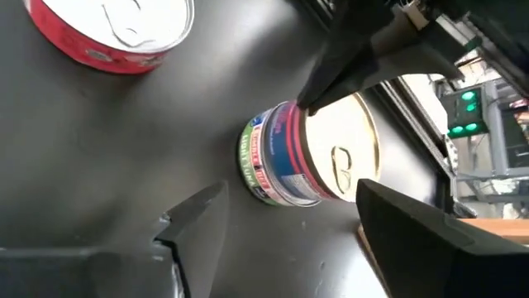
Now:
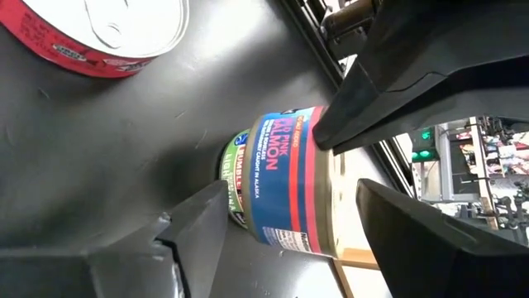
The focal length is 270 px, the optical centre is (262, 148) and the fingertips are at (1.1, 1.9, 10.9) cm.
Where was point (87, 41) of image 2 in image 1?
[109, 43]
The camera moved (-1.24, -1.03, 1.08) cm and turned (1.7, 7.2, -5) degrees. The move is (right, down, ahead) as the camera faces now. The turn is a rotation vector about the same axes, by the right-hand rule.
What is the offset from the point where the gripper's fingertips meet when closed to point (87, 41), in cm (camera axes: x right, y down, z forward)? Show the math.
In image 1: (109, 43)
Lens distortion: small, but the parallax is too slight for a reliable depth
Estimated depth ≈ 11.6 cm
Right of the camera = (x − centre x) × depth / focal length = (87 − 262) × 11.6 / 270 = -7.5 cm
Down from the camera = (y − centre y) × depth / focal length = (41 − 148) × 11.6 / 270 = -4.6 cm
From the fingertips = (right, down, depth) − fingertips = (-7.5, -4.6, 11.6) − (1.1, 1.9, 10.9) = (-8.6, -6.5, 0.7) cm
Between the fingers? no
